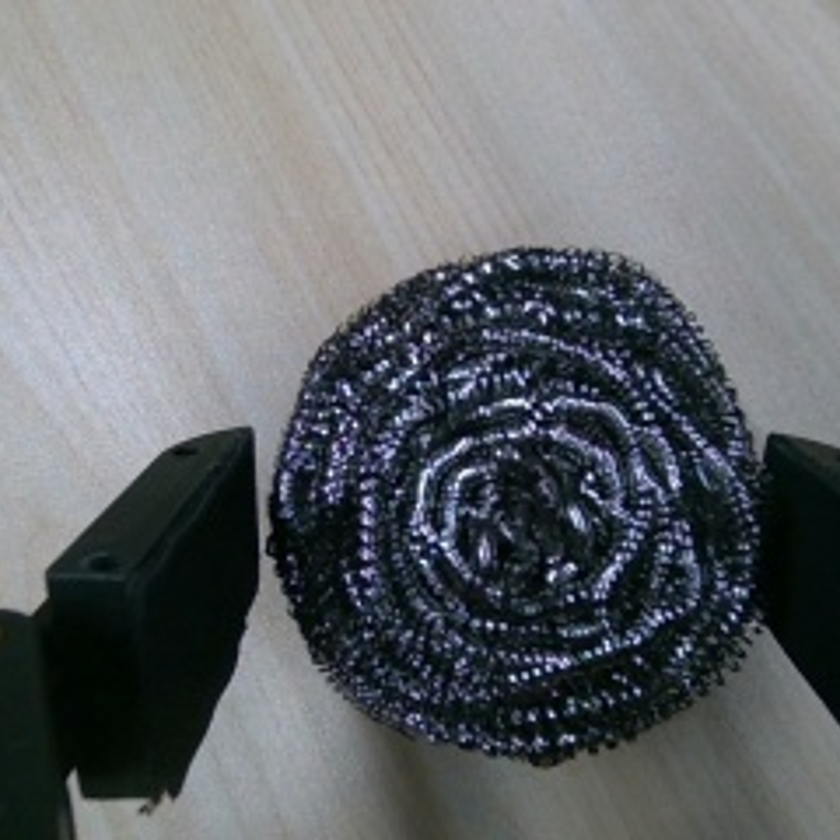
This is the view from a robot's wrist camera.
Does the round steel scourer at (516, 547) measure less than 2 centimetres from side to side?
No.
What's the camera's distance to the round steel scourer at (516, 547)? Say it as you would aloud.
Eight centimetres.
